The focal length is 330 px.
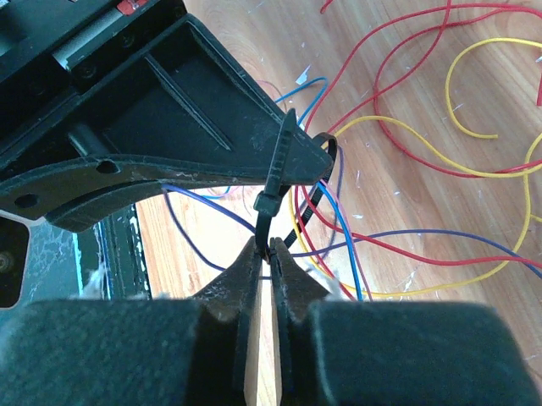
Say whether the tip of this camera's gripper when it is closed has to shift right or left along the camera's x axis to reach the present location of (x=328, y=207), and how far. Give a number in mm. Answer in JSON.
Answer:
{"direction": "right", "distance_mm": 50}

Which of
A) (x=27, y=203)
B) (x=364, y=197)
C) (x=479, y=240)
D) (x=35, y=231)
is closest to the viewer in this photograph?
(x=27, y=203)

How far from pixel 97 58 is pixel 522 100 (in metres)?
0.214

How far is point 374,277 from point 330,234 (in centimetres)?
4.1

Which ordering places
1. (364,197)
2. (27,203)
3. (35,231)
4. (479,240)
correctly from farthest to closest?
(35,231)
(364,197)
(479,240)
(27,203)

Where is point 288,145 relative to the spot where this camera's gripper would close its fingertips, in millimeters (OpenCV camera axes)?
(14, -40, -28)

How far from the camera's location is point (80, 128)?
11.9 cm

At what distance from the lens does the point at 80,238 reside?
42.0 centimetres

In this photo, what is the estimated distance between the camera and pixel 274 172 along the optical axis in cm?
11.9

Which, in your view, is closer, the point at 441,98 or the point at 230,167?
the point at 230,167

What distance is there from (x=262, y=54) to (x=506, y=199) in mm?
216

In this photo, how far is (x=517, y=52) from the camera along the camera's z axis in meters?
0.186

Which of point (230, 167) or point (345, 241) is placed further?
point (345, 241)

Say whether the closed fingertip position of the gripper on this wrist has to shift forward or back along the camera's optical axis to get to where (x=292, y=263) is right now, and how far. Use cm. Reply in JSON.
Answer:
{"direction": "back", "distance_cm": 3.9}

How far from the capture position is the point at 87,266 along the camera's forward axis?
40.5cm

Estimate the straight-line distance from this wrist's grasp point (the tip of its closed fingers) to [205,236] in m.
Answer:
0.162

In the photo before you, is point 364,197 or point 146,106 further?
point 364,197

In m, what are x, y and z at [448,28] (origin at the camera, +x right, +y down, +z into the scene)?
(0.115, -0.110, 0.208)

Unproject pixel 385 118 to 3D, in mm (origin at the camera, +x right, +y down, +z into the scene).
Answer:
(79, -56, 223)

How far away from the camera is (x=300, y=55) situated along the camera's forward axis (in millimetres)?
267

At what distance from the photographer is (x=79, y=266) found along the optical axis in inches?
16.39

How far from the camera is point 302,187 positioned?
0.243 m

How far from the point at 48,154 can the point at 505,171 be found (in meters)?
0.222

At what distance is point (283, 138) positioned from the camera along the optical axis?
0.398ft

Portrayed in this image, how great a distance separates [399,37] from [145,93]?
18.2 centimetres

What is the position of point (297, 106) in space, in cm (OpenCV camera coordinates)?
(2.3, -7.5, 26.3)

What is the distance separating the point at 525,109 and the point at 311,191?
0.134 metres
